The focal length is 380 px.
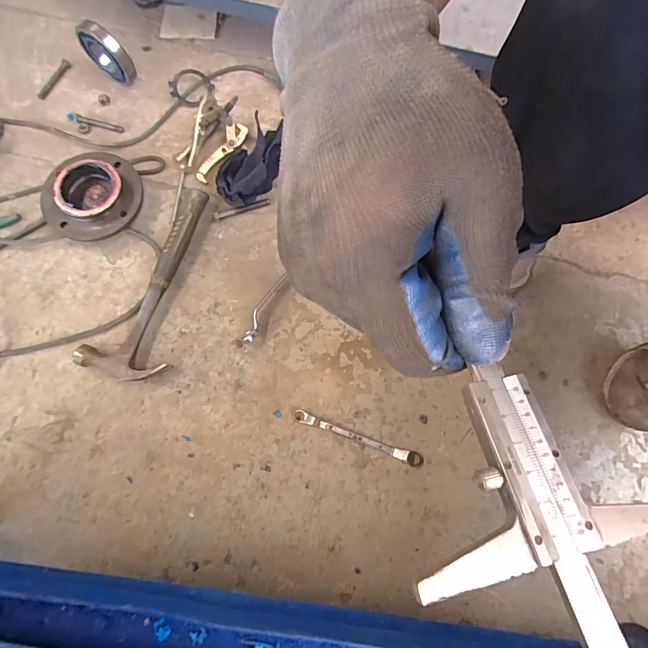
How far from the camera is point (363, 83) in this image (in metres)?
0.122

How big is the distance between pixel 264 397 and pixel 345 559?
0.252m

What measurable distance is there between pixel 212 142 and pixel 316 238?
645mm

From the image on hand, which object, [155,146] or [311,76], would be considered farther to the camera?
[155,146]

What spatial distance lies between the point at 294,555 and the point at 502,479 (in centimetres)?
48.9

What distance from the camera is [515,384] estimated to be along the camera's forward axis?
145 millimetres

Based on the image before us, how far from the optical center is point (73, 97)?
67.8 cm

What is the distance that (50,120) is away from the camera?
2.197 ft

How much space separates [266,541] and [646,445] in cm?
58.5

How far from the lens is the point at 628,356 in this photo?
0.574 metres

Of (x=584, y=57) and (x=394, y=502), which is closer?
(x=584, y=57)

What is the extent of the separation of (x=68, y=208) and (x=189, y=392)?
13.27 inches

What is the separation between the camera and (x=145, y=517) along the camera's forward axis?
1.761ft

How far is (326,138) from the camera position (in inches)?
5.00

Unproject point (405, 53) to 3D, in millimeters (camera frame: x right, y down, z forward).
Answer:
(26, -87, 121)

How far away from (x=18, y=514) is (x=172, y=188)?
0.542m

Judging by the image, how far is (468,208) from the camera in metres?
0.120

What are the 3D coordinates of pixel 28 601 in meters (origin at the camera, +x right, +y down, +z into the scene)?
(-0.250, 0.235, 0.319)

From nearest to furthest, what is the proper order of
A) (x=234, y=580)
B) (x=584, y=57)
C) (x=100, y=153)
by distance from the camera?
(x=584, y=57)
(x=234, y=580)
(x=100, y=153)

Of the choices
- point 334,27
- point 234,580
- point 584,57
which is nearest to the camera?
point 334,27

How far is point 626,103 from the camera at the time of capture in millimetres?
195

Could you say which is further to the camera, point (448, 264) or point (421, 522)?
point (421, 522)

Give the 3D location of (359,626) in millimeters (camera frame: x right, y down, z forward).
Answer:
(32, 276, 344)
